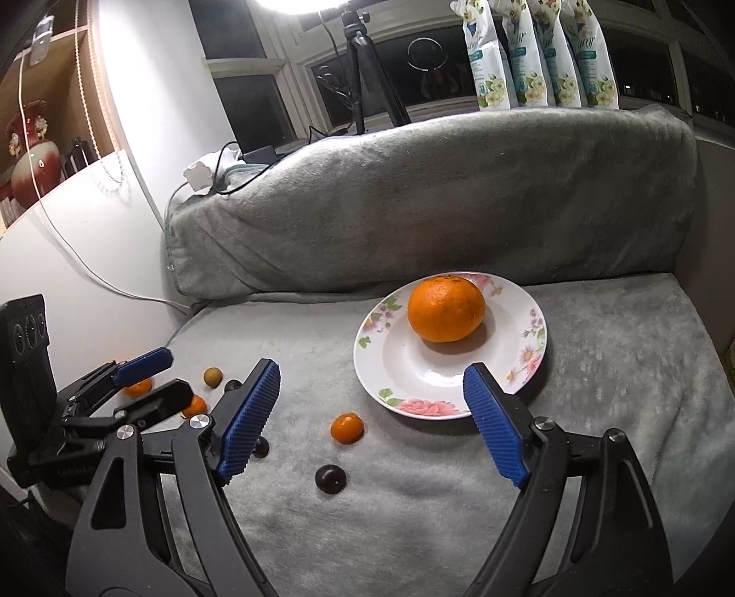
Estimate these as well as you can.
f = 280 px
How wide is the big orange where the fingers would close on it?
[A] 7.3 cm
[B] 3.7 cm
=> A
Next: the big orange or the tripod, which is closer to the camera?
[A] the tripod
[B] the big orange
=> B
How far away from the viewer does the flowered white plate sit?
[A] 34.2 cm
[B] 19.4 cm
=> B
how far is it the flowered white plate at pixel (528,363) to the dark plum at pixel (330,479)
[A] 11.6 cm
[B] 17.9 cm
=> B
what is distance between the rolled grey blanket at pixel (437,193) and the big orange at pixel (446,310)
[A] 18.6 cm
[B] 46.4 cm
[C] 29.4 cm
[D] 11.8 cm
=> D
